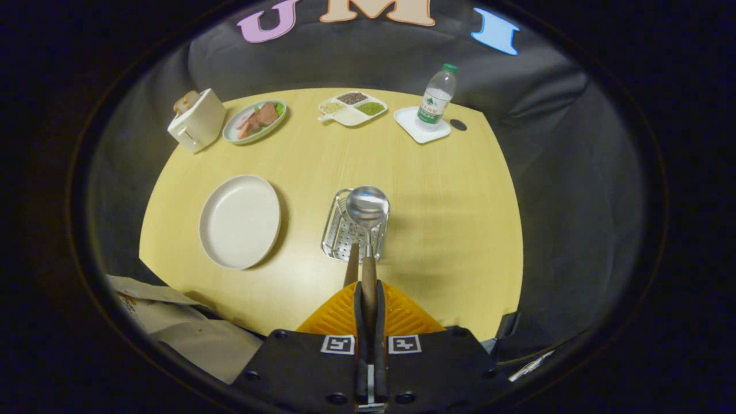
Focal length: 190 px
- closest to lens, the point at <488, 158> or the point at <288, 209>: the point at <288, 209>
- distance camera to the point at <275, 101>: 43.2 centimeters
- depth to the point at <258, 141>: 40.4 centimeters
- camera range to the point at <227, 287>: 27.8 centimeters
